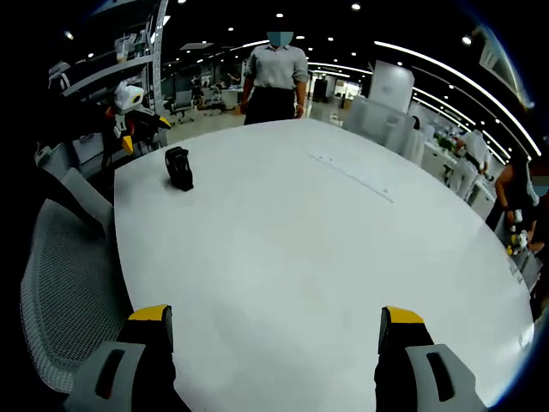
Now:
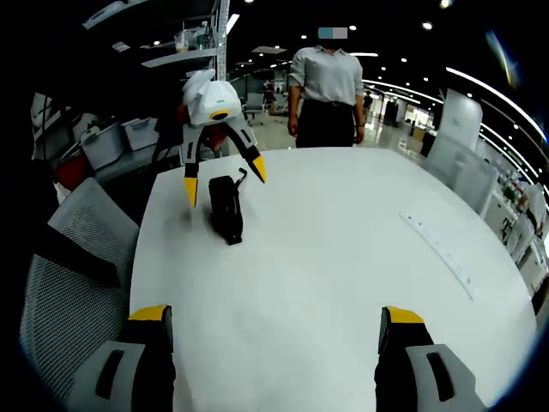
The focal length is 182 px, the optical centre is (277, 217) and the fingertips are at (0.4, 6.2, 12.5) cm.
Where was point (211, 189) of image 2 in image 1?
[169, 159]
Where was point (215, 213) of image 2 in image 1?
[172, 176]
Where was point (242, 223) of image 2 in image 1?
[192, 176]
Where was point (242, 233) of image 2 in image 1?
[193, 182]
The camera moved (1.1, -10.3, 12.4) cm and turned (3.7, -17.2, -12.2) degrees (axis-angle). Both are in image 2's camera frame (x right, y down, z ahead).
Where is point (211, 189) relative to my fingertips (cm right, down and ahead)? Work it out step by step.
Match in image 1: (169, 159)
Lens distortion: too large to triangulate
Depth ~ 29.5 cm
Right of the camera ~ -11.4 cm
Down from the camera ~ -4.9 cm
From the fingertips = (right, down, depth) - fingertips = (-11.4, -4.9, 29.5) - (0.4, 6.2, 12.5) = (-11.8, -11.1, 17.0) cm
Would the fingertips close on that exact spot? no
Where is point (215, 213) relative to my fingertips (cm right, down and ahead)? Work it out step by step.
Match in image 1: (172, 176)
Lens distortion: too large to triangulate
Depth ~ 30.3 cm
Right of the camera ~ -10.8 cm
Down from the camera ~ -0.7 cm
From the fingertips = (right, down, depth) - fingertips = (-10.8, -0.7, 30.3) - (0.4, 6.2, 12.5) = (-11.2, -6.9, 17.8) cm
Would the fingertips close on that exact spot? no
